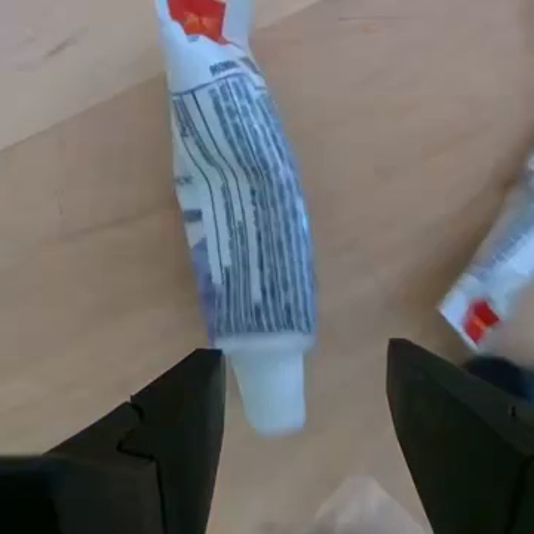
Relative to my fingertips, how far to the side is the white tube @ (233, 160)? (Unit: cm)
1.5cm left
